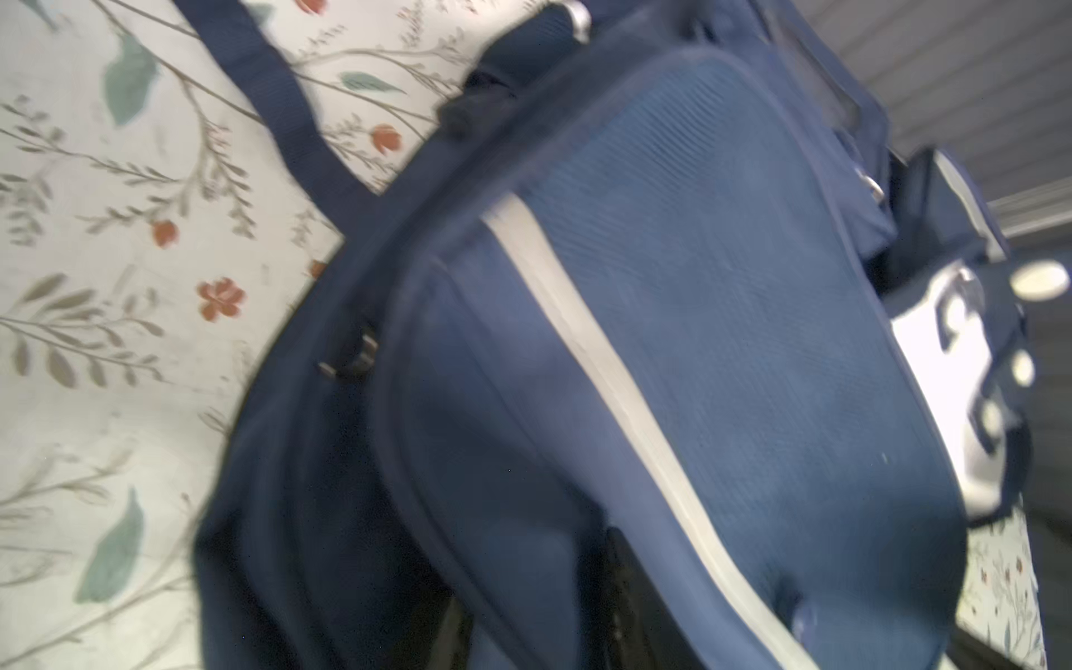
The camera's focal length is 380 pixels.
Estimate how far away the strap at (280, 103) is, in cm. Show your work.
Physical size ~ 2.2 cm
Opposite edges: (261, 117), (300, 90)
Size in the image = sqrt((300 - 261)**2 + (117 - 90)**2) = 47 px
Distance from the camera = focal length * physical size / size in the image = 380 * 2.2 / 47 = 17.8 cm
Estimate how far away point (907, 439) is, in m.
0.14
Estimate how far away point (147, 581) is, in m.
0.14
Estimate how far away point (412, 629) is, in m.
0.06
